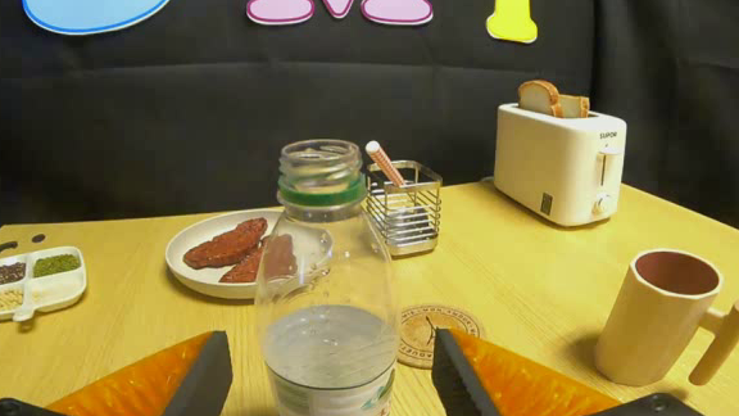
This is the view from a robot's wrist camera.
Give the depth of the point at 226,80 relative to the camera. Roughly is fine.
59 cm
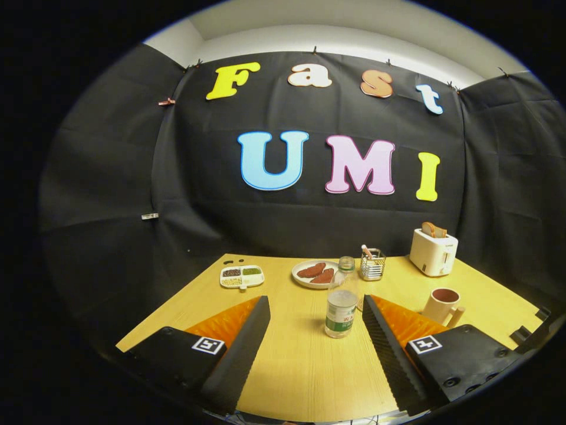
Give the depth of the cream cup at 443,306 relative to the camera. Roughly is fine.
24 cm
